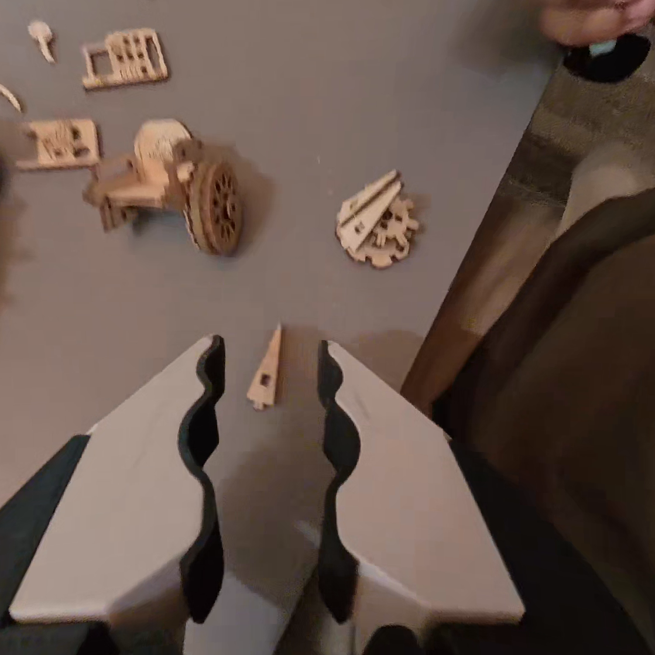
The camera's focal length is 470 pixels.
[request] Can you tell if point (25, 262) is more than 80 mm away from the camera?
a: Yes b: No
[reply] a
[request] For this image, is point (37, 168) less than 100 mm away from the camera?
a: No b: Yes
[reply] a
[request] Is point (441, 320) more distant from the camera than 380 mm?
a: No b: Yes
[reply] a
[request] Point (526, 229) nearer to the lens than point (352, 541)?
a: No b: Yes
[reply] a
